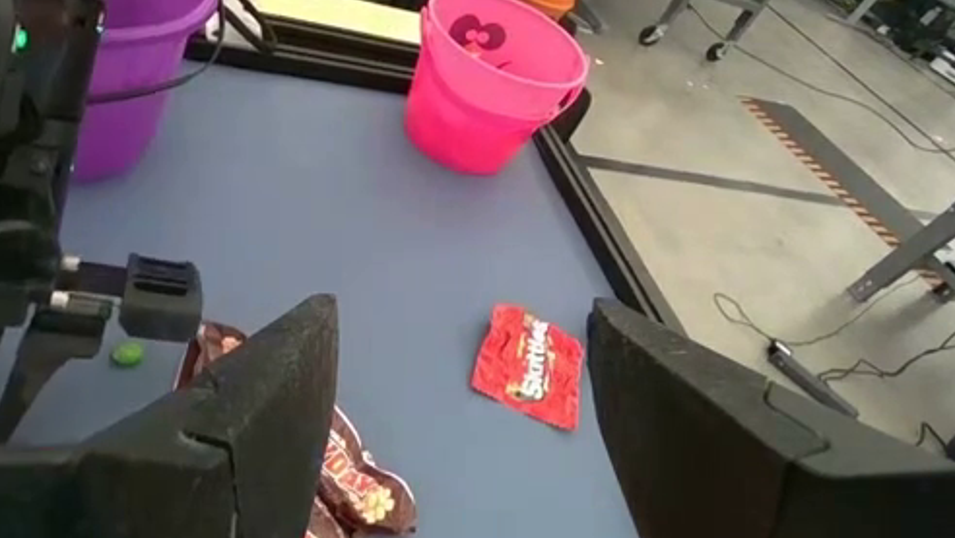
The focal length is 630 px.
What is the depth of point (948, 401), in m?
2.087
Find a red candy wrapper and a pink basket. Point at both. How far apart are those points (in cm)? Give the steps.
Red candy wrapper: pixel (526, 371), depth ≈ 41.8 cm
Pink basket: pixel (513, 98), depth ≈ 49.1 cm
Gap across the image ≈ 19.5 cm
Depth gap = 49.1 - 41.8 = 7.3 cm
Distance = √(gap across the image² + depth gap²) = √(19.5² + 7.3²) = 20.8 cm
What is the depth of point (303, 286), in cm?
41.3
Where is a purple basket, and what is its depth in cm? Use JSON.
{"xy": [160, 0], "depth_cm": 40.7}
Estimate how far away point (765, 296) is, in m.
2.156
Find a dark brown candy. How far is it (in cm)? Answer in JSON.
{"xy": [362, 490], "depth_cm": 30.9}
